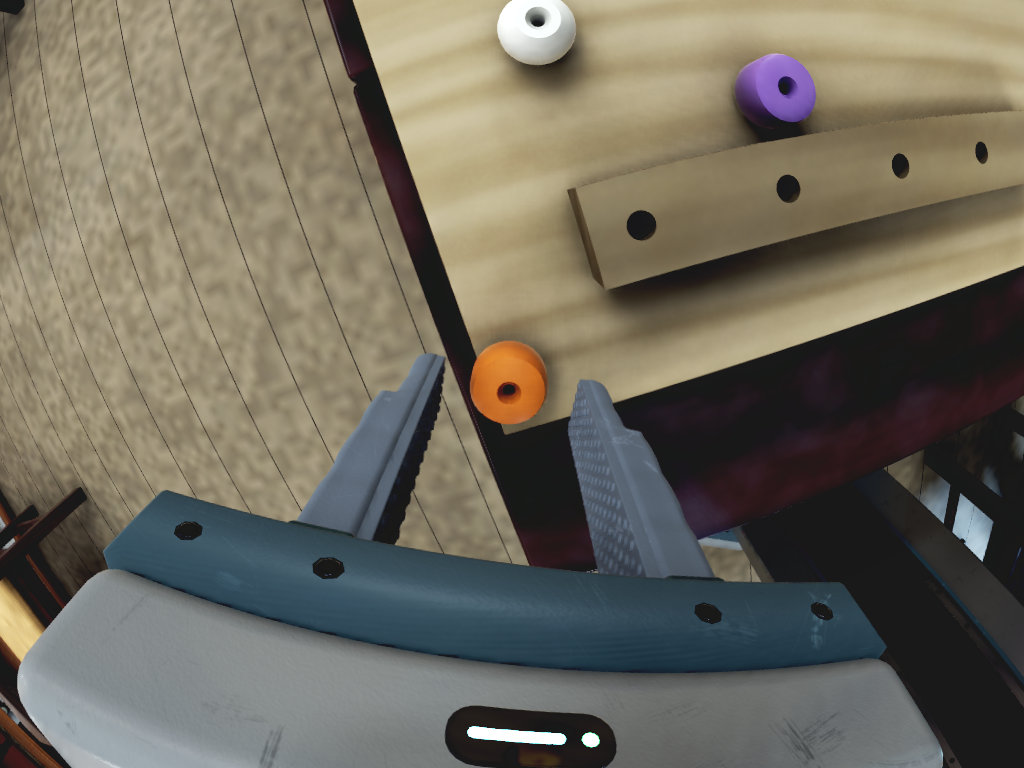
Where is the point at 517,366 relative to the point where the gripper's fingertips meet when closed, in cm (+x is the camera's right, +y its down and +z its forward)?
(0.4, -1.1, -0.4)

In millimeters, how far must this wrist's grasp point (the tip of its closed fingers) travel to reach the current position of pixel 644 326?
70

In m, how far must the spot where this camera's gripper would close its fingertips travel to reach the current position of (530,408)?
0.011

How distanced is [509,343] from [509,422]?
33 millimetres

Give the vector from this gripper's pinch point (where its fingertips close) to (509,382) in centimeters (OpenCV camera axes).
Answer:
(0.1, -0.5, -0.1)

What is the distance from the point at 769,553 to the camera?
614 millimetres

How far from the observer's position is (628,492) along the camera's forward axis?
12.6cm

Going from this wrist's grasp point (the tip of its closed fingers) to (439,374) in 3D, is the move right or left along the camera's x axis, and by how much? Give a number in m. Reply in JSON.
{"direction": "left", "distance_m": 0.025}

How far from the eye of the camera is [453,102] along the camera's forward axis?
0.190 metres

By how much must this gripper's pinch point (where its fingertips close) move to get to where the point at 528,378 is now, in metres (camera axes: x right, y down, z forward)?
(0.008, -0.006, -0.003)

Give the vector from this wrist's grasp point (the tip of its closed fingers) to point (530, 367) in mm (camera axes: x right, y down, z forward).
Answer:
(9, -11, -3)

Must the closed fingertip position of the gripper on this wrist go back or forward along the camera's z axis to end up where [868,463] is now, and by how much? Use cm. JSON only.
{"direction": "forward", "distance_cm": 5.3}

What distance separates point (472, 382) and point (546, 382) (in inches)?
1.20

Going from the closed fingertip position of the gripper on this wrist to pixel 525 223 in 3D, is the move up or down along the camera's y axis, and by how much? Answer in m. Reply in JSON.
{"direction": "up", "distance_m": 0.072}

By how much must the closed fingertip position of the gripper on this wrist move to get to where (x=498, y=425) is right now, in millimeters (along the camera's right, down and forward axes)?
(-5, 16, 42)

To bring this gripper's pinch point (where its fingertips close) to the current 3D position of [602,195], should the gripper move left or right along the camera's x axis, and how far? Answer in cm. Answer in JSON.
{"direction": "right", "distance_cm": 3.5}

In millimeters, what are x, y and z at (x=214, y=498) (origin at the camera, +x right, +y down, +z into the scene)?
(-775, 298, 1155)

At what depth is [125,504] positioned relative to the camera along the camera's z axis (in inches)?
46.32

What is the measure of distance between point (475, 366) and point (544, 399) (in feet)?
0.104

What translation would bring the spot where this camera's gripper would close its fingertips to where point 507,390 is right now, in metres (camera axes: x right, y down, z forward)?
(0.000, -0.002, 0.010)
